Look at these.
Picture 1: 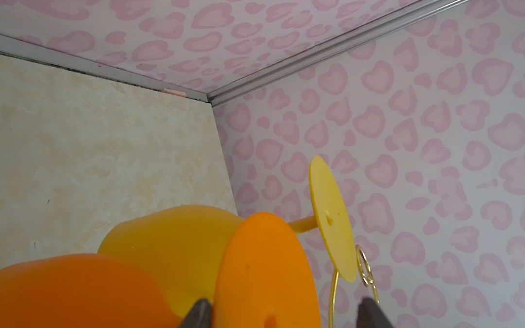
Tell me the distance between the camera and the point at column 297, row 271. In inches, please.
5.6
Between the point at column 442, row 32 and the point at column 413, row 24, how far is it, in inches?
2.4
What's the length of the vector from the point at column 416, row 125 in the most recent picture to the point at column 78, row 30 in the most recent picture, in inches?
25.8
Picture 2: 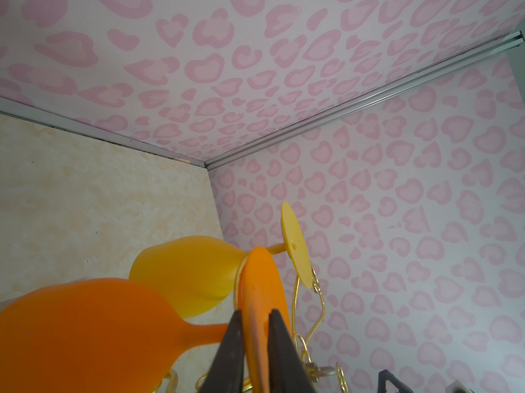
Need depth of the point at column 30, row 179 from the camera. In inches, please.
11.9
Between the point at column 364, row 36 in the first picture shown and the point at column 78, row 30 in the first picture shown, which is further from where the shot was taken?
point at column 364, row 36 in the first picture shown
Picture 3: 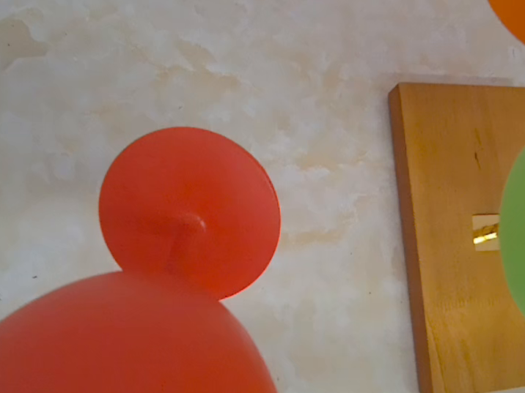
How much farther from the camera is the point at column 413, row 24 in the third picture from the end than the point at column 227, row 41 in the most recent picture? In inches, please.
12.7
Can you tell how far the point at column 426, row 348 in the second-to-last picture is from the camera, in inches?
26.4
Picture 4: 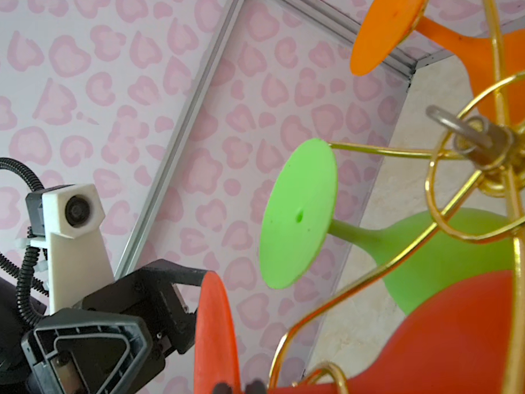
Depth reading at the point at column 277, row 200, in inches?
8.9
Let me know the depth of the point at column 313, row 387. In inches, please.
4.8
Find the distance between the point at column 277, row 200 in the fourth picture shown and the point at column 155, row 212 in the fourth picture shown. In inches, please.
21.2
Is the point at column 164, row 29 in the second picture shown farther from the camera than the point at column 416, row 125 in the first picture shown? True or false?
false
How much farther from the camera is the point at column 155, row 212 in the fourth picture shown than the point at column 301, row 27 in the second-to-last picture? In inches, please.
13.3
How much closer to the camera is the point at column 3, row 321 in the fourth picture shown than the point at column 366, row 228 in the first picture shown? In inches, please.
18.9
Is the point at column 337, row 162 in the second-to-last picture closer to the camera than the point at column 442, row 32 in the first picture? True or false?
true
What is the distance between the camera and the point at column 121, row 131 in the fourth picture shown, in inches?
28.2
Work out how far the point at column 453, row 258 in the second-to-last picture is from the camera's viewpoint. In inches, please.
13.3
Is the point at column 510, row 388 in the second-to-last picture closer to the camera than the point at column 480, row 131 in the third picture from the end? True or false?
true
